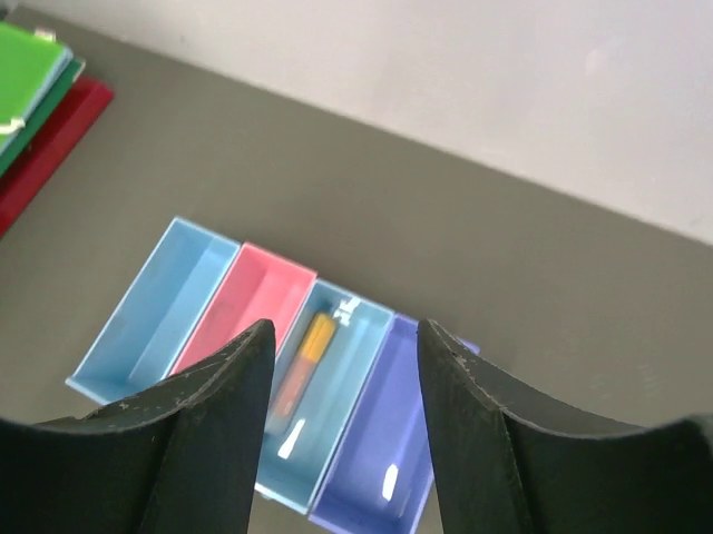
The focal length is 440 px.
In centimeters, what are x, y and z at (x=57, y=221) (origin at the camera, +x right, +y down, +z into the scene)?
(-34.0, -5.5, 49.0)

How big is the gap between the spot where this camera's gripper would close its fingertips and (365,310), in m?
0.248

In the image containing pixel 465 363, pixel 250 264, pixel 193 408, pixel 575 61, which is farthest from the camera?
pixel 250 264

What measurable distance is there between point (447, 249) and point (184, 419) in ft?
1.348

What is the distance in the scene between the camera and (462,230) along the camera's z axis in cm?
46.5

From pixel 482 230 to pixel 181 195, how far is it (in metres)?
0.338

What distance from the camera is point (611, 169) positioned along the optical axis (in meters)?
0.417

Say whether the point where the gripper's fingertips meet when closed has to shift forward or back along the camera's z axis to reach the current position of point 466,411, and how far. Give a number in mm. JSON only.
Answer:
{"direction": "back", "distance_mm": 61}

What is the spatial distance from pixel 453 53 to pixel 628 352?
1.062ft

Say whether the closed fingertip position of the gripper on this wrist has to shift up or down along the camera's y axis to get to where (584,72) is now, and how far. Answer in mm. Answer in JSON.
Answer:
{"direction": "up", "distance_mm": 176}

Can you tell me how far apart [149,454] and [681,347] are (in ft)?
1.635

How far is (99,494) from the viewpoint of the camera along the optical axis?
0.052 meters

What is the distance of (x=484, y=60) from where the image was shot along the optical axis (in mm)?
369

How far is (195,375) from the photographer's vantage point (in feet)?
0.310

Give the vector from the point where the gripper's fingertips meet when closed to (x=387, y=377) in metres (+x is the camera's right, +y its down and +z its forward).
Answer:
(0.033, 0.082, 0.266)

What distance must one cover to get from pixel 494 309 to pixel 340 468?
0.693 feet

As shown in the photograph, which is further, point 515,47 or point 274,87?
point 274,87

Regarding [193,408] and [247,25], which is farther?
[247,25]

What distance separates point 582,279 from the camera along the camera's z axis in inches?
17.41

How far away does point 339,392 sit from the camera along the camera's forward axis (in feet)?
1.347

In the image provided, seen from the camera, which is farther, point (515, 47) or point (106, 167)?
point (106, 167)

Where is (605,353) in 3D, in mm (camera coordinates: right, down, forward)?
(241, 80, 418)

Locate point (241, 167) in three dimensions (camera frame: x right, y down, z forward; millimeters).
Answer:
(-133, -119, 503)

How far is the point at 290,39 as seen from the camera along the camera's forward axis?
0.442 m

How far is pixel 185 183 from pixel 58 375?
9.44 inches

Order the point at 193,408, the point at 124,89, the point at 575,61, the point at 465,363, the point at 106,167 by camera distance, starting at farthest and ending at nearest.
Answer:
the point at 124,89, the point at 106,167, the point at 575,61, the point at 465,363, the point at 193,408

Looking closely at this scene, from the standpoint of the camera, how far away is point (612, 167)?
1.358 feet
